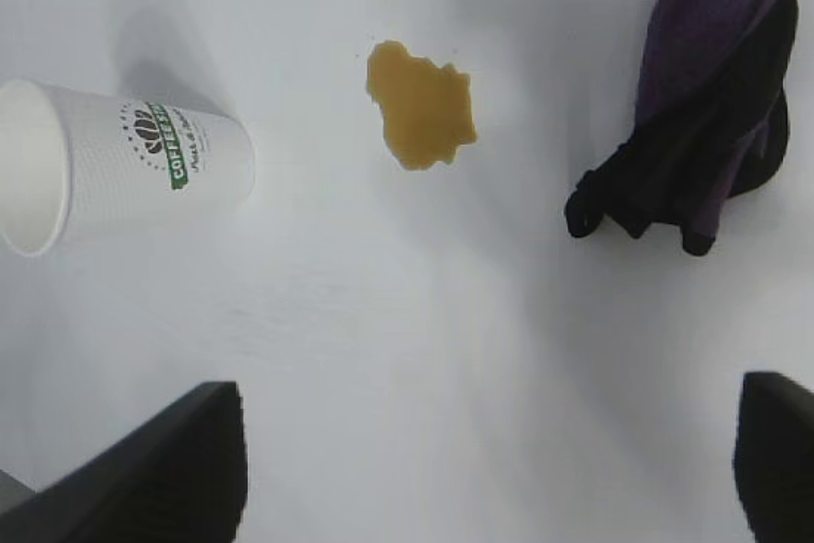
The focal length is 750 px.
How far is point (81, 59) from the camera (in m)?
0.525
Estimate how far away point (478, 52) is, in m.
0.341
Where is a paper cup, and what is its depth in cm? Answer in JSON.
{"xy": [93, 165], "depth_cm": 34.2}
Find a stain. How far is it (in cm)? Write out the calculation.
Position in the image: (423, 99)
Endpoints: (415, 57), (429, 167)
Span in pixels = sqrt((429 - 415)^2 + (167 - 57)^2) = 111 px
Physical span: about 5.3 cm
Depth = focal length * physical span / span in pixels = 750 * 5.3 / 111 = 35.8 cm
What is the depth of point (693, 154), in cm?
26.0
